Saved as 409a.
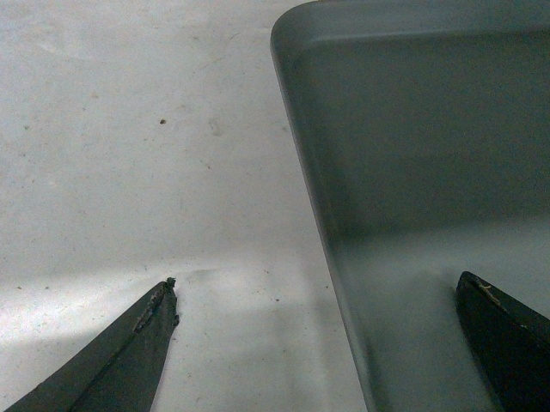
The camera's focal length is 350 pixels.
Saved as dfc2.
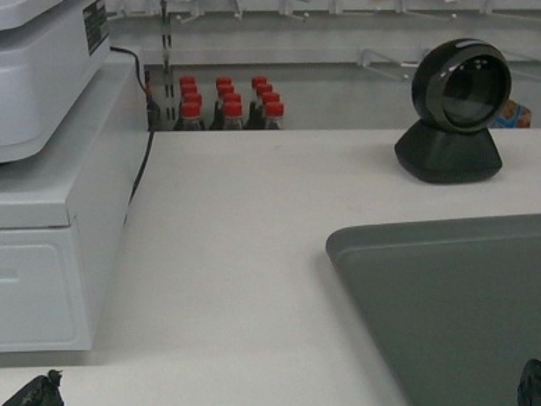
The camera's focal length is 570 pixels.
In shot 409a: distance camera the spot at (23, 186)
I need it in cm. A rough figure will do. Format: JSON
{"value_cm": 13}
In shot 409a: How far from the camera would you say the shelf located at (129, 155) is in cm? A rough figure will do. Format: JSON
{"value_cm": 14}
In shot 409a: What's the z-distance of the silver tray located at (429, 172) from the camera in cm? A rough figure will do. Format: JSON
{"value_cm": 13}
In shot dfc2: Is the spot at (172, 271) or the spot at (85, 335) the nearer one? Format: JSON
{"value": "spot at (85, 335)"}
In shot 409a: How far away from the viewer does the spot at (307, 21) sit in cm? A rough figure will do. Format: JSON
{"value_cm": 16}
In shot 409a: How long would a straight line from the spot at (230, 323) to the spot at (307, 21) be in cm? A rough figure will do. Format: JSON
{"value_cm": 14}
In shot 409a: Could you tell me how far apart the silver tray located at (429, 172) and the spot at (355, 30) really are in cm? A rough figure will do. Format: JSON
{"value_cm": 9}
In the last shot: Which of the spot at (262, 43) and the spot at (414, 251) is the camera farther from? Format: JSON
{"value": "spot at (262, 43)"}
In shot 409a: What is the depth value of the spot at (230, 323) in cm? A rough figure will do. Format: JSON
{"value_cm": 10}
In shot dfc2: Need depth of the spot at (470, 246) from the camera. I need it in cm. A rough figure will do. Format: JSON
{"value_cm": 47}
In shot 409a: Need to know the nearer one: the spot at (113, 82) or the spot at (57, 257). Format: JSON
{"value": "spot at (57, 257)"}
